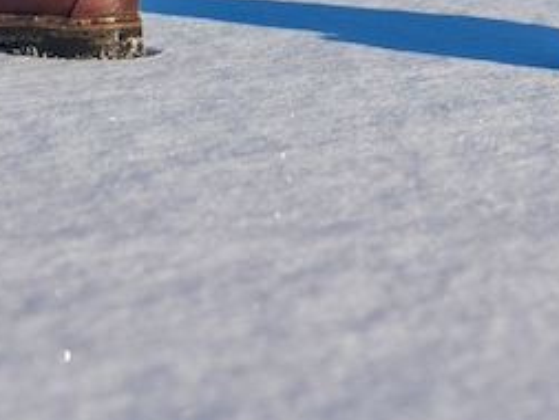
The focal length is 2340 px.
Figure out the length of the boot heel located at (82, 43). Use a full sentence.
The span of the boot heel located at (82, 43) along its longest direction is 0.3ft.
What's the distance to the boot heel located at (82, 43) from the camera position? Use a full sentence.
Measured from the camera, the boot heel located at (82, 43) is 5.3ft away.
